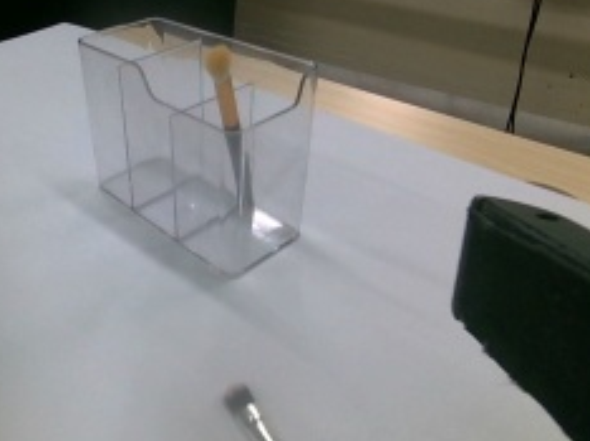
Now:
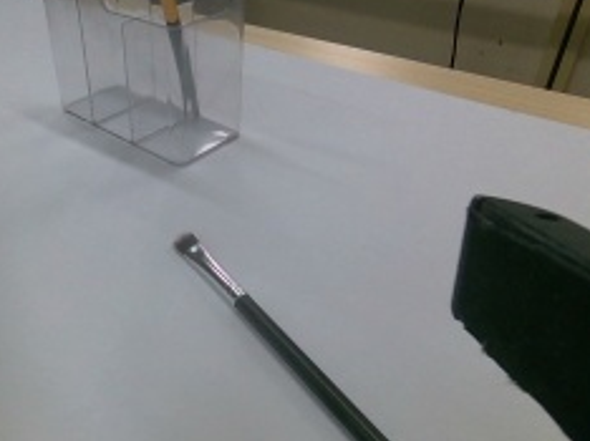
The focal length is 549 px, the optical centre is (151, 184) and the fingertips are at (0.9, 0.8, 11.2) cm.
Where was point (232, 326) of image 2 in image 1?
out of view
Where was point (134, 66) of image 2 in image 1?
[181, 146]
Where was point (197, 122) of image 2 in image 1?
[252, 216]
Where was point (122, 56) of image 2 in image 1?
[168, 138]
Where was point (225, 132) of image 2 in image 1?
[284, 232]
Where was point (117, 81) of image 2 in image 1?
[159, 153]
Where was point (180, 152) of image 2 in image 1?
[231, 257]
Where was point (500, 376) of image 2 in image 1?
out of view
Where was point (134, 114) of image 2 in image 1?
[179, 199]
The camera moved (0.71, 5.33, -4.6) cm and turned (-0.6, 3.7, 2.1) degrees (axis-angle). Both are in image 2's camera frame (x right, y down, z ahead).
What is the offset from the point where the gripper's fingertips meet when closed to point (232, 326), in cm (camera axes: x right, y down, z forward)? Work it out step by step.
Same point in image 1: out of view, so can't triangulate
Estimated depth: about 22.1 cm
Right of the camera = (x - centre x) * depth / focal length = (232 - 151) * 22.1 / 549 = 3.3 cm
Down from the camera = (y - centre y) * depth / focal length = (326 - 184) * 22.1 / 549 = 5.7 cm
From the fingertips = (right, down, depth) - fingertips = (3.3, 5.7, 22.1) - (0.9, 0.8, 11.2) = (2.4, 4.9, 10.9) cm
Is that point where the fingertips would close? no
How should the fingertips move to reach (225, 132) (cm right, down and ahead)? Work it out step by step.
Same point in image 1: (284, 232)
Lens distortion: small
Corrected for the turn = (284, 232) rotated by (0.6, -3.7, -2.1) degrees = (248, 221)
Disparity in y = 221 - 132 = 89 px
Pixels from centre = 221 - 184 = 37 px
Depth = (focal length * move down - pixels from centre * move ahead) / disparity = (549 * 5.33 - 37 * (-4.6)) / 89 = (2926.17 - (-170.2)) / 89 = 3096.37 / 89 = 34.8 cm
Right of the camera = (x - centre x) * depth / focal length = (225 - 151) * 34.8 / 549 = 4.7 cm
Down from the camera = (y - centre y) * depth / focal length = (132 - 184) * 34.8 / 549 = -3.3 cm
From the fingertips = (right, down, depth) - fingertips = (4.7, -3.3, 34.8) - (0.9, 0.8, 11.2) = (3.8, -4.1, 23.6) cm
Is that point where the fingertips would close? no
